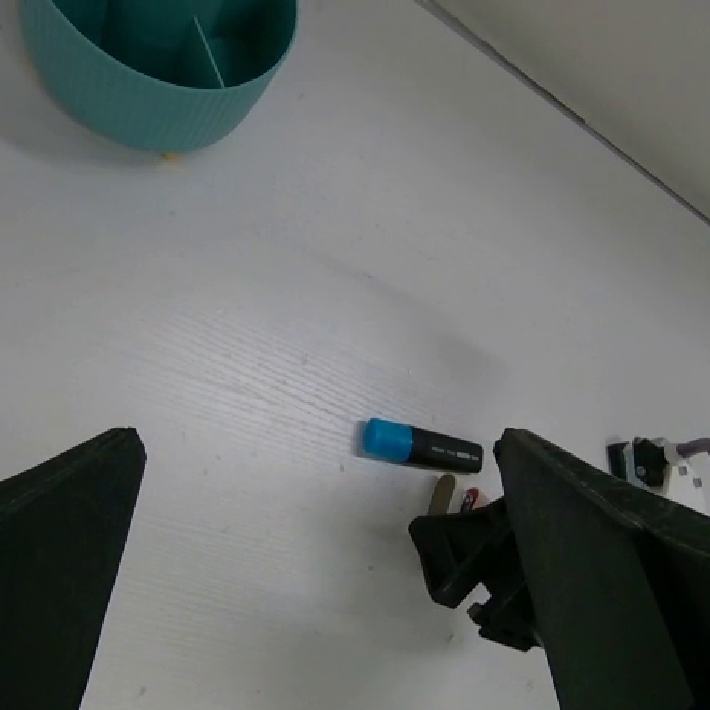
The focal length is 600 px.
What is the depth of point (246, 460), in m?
0.391
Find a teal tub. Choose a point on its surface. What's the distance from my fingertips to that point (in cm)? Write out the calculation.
Where the fingertips would meet: at (319, 440), depth: about 14.9 cm
Teal tub: at (167, 100), depth: about 31.6 cm
Ahead = object depth - fingertip depth = 31.6 - 14.9 = 16.7 cm
Right of the fingertips: about -8.8 cm
Down from the fingertips: about -16.3 cm
Total distance = sqrt(ahead^2 + right^2 + down^2) = sqrt(16.7^2 + (-8.8)^2 + (-16.3)^2) = 24.9 cm
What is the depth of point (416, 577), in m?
0.437
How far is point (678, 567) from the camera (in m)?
0.071
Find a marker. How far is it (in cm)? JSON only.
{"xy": [391, 442], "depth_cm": 42.7}
